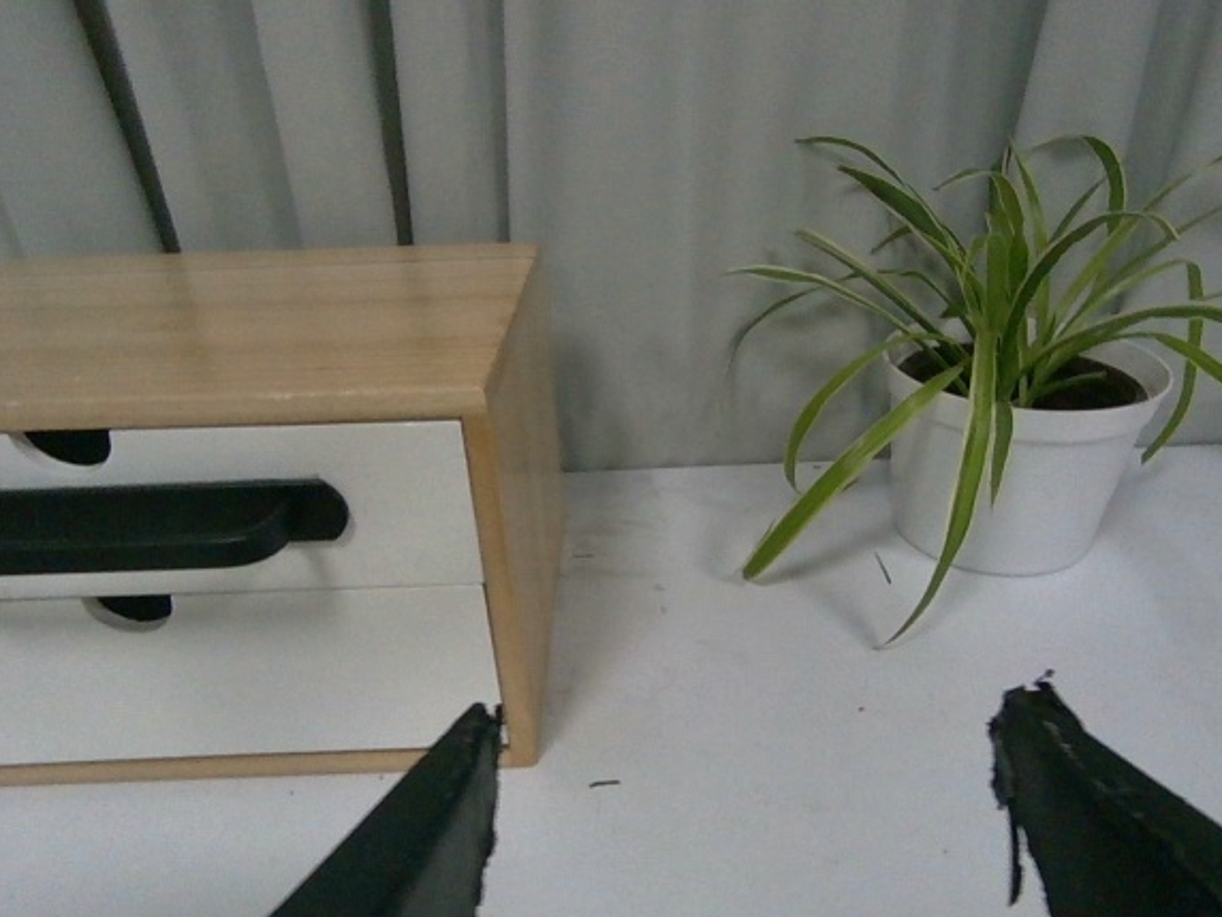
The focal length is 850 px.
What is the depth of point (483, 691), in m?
0.406
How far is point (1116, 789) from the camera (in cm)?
8.0
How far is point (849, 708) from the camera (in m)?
0.468
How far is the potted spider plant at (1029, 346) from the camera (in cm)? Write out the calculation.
Physical size ≈ 28.1 cm
Opposite edges: (1027, 149), (1033, 570)
Apparent size = √((1033 - 1027)² + (570 - 149)²) = 421 px
Distance = focal length · physical size / apparent size = 850 · 28.1 / 421 = 56.7 cm
